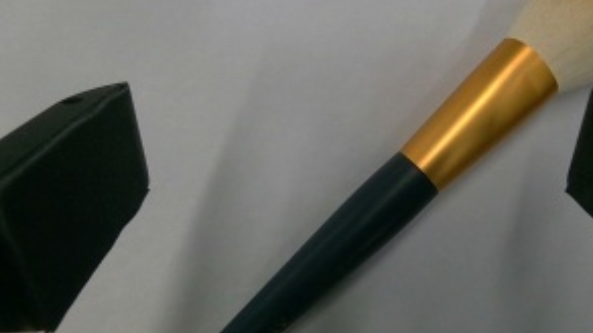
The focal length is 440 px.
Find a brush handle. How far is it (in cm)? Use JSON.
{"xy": [397, 191], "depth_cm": 12.3}
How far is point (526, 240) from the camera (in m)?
0.139
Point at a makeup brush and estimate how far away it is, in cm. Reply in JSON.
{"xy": [575, 35], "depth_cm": 12.2}
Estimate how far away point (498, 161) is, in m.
0.139
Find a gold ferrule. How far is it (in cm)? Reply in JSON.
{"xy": [510, 84], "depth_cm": 12.3}
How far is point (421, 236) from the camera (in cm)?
13.8
